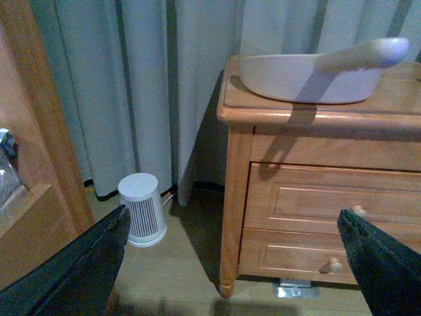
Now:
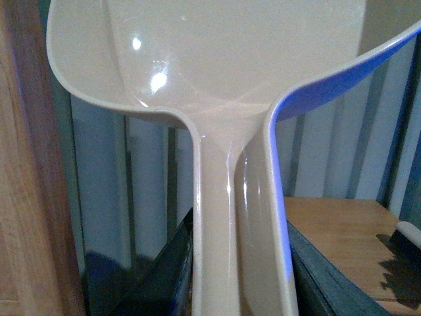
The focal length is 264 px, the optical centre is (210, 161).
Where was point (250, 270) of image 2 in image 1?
moved
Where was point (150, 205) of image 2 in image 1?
[150, 97]
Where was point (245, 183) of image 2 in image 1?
moved
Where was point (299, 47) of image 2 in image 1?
out of view
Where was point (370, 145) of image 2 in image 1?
[407, 24]
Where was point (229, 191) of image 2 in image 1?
moved
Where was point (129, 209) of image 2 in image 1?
[129, 103]
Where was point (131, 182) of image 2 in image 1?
[128, 70]
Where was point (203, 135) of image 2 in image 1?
moved
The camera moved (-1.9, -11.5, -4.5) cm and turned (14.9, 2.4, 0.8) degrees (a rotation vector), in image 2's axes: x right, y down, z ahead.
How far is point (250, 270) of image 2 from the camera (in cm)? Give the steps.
Same point in image 1: it moved, so can't triangulate
Depth by eye: about 8.1 cm
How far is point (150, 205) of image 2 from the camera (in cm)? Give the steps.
Same point in image 1: (150, 97)
Lens distortion: small
Without the rotation = (150, 97) rotated by (-14.9, -2.4, -0.8) degrees = (140, 167)
Shift in y = 167 - 205 = -38 px
Pixels from centre = 167 - 161 = 6 px
Depth = (focal length * move down - pixels from centre * move ahead) / shift = (264 * (-11.5) - 6 * (-4.5)) / (-38) = (-3036 - (-27)) / (-38) = -3009 / (-38) = 79.2 cm
